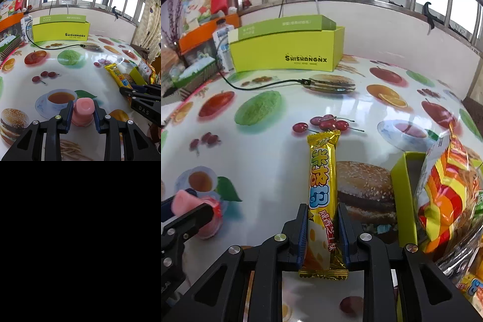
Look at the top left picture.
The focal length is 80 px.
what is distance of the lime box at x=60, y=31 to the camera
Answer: 28.3 cm
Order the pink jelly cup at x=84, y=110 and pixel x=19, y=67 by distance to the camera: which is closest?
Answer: the pink jelly cup at x=84, y=110
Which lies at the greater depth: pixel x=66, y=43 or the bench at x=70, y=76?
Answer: pixel x=66, y=43
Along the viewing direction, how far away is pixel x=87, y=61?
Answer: 22.6 cm
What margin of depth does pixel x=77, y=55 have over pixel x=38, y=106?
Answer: 11.8 cm
